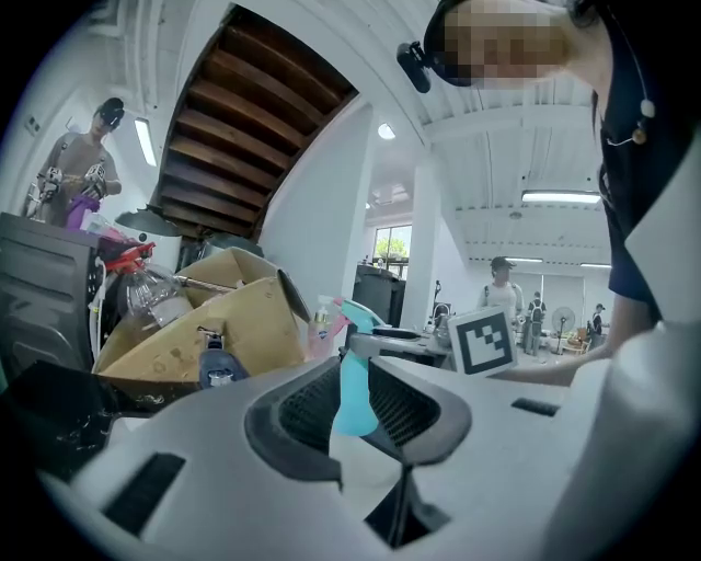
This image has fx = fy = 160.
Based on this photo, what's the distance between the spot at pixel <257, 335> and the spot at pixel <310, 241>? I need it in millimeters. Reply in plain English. It comes to 919 mm.
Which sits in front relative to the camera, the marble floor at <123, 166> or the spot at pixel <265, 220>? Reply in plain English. I can't see the marble floor here.
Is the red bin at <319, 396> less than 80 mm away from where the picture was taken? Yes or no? This image doesn't seem to have a red bin in it.
